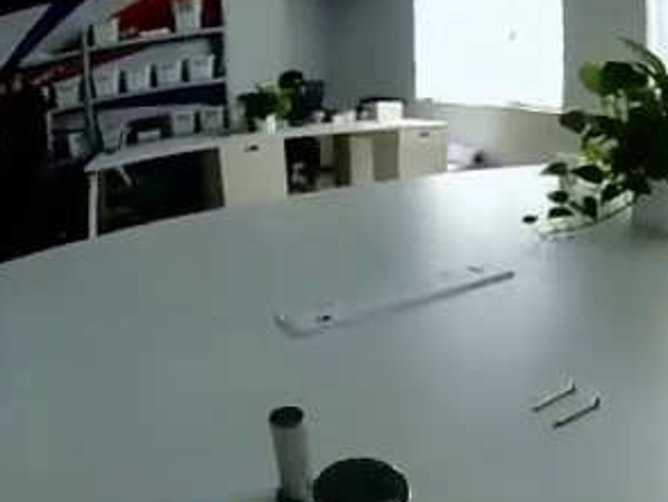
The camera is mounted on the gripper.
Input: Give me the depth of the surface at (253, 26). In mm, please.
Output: Somewhere near 5081 mm.
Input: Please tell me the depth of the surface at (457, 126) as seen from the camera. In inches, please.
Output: Approximately 152.4 in.
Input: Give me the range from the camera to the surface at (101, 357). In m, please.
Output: I'd say 0.442 m.
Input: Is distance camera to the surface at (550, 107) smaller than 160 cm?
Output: Nope
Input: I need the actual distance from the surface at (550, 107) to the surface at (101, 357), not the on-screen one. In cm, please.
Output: It comes to 323.8 cm.
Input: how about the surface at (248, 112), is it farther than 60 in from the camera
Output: Yep
